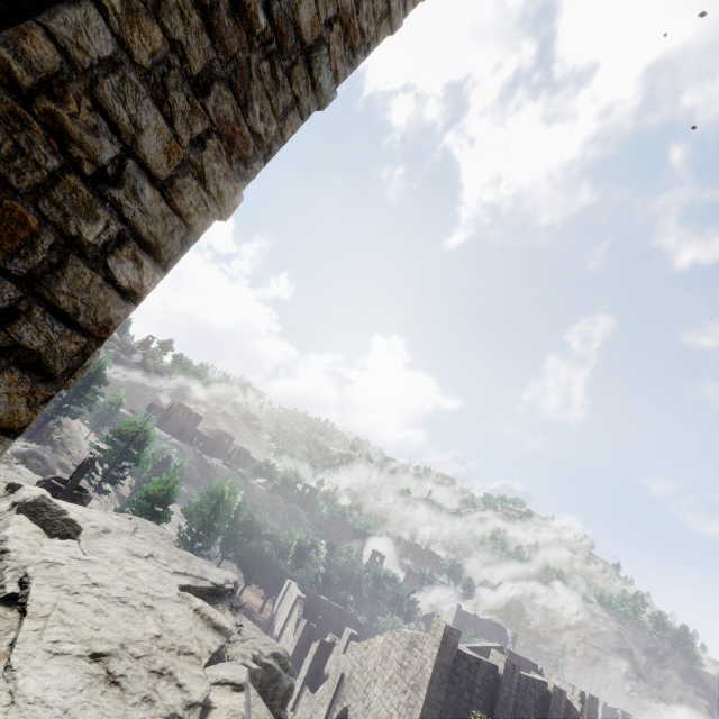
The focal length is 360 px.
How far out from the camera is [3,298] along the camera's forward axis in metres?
1.84

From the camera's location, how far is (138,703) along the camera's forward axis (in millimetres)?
5312

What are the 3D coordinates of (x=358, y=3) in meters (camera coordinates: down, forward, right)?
(-3.59, 3.62, -0.01)

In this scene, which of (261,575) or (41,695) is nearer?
(41,695)

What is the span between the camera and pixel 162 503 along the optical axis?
1161 inches

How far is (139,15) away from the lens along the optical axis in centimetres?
205

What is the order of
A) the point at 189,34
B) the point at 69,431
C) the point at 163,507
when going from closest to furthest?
1. the point at 189,34
2. the point at 163,507
3. the point at 69,431

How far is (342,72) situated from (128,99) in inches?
95.9

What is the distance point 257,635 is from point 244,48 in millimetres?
15388

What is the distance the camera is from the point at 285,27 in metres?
2.96

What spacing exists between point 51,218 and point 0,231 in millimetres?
233

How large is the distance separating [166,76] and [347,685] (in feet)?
116

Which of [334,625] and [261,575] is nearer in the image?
[334,625]

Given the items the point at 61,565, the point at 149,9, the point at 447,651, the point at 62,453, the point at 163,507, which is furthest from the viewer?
the point at 62,453

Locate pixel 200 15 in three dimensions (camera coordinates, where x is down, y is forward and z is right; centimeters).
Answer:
(-225, 235, -104)

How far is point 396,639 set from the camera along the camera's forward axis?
25016 mm

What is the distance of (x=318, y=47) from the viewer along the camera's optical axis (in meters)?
3.30

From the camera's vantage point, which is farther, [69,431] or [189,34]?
[69,431]

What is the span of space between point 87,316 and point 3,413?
0.67m

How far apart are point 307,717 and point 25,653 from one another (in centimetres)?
3330

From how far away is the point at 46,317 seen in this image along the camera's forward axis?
79.5 inches

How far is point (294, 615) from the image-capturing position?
39.6m

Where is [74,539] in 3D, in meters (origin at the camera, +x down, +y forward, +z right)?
(4.55, 9.07, -7.19)
